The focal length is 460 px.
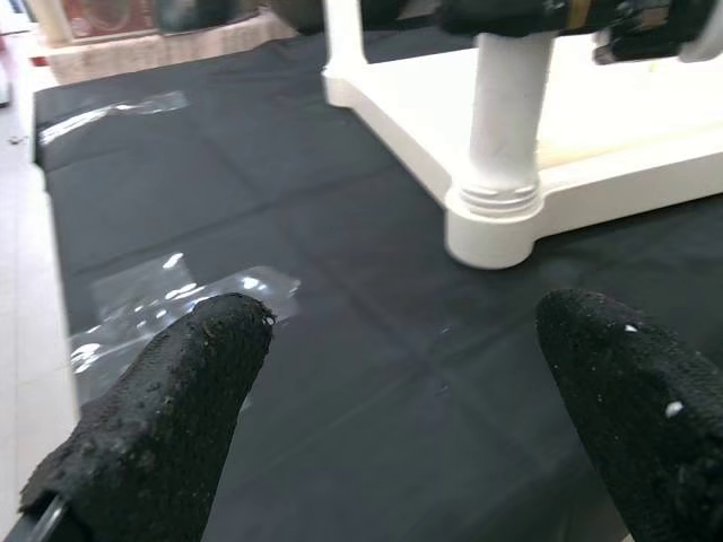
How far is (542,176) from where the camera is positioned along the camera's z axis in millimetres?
305

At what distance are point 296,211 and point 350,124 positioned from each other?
0.185 m

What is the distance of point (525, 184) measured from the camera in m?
0.271

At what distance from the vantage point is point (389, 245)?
322mm

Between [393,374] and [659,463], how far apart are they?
6.65 inches

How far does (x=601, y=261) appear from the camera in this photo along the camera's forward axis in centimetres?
28.8

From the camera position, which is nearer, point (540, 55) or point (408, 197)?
point (540, 55)

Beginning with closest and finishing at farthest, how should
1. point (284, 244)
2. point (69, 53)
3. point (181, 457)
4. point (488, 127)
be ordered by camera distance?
1. point (181, 457)
2. point (488, 127)
3. point (284, 244)
4. point (69, 53)

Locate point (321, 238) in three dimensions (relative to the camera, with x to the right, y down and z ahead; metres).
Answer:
(-0.031, -0.022, 0.335)

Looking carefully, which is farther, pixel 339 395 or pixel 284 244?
pixel 284 244

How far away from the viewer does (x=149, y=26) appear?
108.9 centimetres

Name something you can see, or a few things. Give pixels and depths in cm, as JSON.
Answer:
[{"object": "socket", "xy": [497, 226], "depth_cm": 27.5}]

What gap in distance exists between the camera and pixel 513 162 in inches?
10.36

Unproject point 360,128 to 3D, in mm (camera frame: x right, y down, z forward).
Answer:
(-4, -154, 501)

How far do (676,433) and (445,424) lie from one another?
0.493 ft

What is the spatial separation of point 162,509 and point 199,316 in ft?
0.103

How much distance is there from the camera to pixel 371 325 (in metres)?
0.259

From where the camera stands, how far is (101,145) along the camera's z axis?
51.4 centimetres
